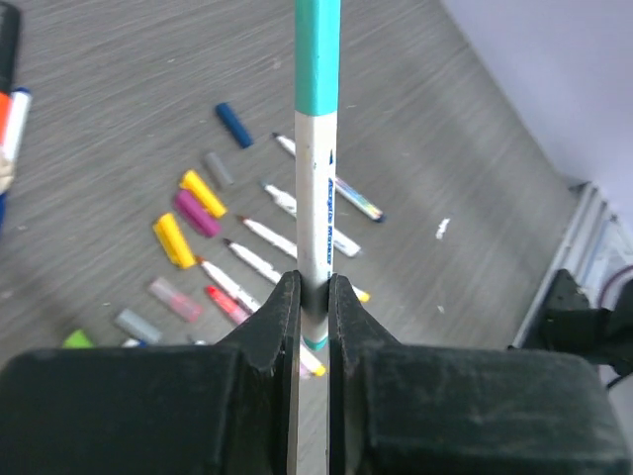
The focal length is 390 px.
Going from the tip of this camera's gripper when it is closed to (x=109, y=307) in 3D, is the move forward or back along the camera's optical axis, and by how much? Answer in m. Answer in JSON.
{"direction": "forward", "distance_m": 0.108}

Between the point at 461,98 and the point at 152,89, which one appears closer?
the point at 152,89

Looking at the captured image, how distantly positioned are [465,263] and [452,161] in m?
0.127

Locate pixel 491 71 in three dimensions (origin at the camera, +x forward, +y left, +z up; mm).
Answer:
(574, -260, 249)

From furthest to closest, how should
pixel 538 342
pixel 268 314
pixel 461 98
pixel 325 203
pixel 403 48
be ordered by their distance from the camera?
pixel 461 98 → pixel 403 48 → pixel 538 342 → pixel 325 203 → pixel 268 314

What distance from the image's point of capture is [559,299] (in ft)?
1.609

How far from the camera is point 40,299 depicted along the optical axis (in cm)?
24.0

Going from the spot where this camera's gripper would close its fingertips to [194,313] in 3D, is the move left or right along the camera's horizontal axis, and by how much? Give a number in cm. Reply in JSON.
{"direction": "left", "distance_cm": 8.6}

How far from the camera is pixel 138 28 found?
1.044 ft

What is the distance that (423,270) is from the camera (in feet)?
1.324

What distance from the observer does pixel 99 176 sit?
0.901 ft

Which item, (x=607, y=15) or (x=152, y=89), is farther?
(x=607, y=15)

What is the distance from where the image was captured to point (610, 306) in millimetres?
566

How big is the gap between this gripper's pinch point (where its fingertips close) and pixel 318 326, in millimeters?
17

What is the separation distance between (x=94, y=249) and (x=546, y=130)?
66.4cm

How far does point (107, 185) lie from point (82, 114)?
0.057m

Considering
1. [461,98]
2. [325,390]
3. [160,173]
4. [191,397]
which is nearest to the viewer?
[191,397]

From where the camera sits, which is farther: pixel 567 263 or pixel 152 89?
pixel 567 263

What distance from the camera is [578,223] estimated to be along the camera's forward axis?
1.909 ft

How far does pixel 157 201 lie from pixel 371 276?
0.652ft

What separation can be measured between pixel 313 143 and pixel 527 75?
62.3 centimetres

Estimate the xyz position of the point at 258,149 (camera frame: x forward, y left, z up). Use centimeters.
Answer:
(34.4, 5.2, 7.9)

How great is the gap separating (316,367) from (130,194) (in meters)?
0.193

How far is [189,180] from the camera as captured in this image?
296 mm

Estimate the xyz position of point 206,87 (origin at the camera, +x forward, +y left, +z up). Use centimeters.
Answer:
(33.4, 9.6, 13.1)

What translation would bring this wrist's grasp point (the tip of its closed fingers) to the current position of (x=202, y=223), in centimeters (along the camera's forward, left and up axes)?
(14.4, 8.5, 2.9)

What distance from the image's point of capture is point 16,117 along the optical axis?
25.0cm
